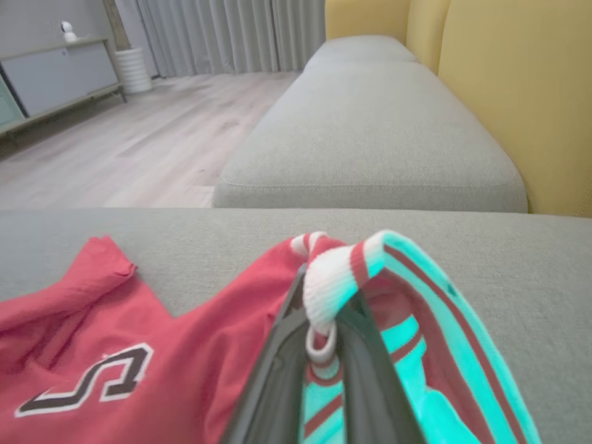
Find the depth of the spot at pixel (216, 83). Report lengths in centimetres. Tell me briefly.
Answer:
The distance from the camera to the spot at pixel (216, 83) is 317.6 cm.
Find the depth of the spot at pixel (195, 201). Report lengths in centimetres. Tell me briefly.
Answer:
The distance from the camera to the spot at pixel (195, 201) is 121.0 cm.
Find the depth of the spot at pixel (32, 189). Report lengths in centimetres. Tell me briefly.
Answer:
The distance from the camera to the spot at pixel (32, 189) is 149.1 cm.
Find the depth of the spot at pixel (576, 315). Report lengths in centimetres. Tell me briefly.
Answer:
The distance from the camera to the spot at pixel (576, 315) is 20.2 cm.
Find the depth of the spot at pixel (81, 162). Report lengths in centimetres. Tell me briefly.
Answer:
The distance from the camera to the spot at pixel (81, 162) is 170.3 cm.
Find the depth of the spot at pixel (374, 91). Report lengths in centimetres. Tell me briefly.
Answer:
The distance from the camera to the spot at pixel (374, 91) is 84.2 cm.
